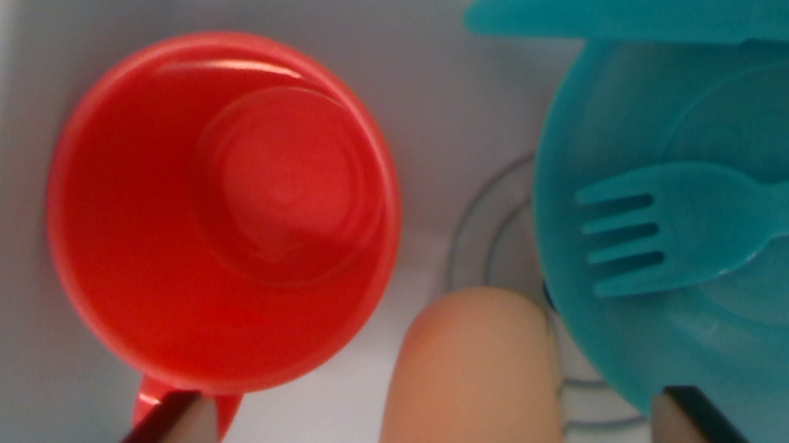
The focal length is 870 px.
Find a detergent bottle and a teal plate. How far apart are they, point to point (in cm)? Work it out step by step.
Detergent bottle: at (470, 367), depth ≈ 13.8 cm
Teal plate: at (746, 345), depth ≈ 17.1 cm
Difference across the image ≈ 5.5 cm
Depth difference = 17.1 − 13.8 = 3.3 cm
Straight-line distance = √(difference across the image² + depth difference²) = √(5.5² + 3.3²) = 6.4 cm
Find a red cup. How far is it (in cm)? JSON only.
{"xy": [226, 209], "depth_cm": 18.4}
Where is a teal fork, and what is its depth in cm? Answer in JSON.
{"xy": [689, 230], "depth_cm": 16.9}
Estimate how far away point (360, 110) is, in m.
0.141
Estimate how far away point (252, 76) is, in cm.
17.4
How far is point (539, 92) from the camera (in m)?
0.182
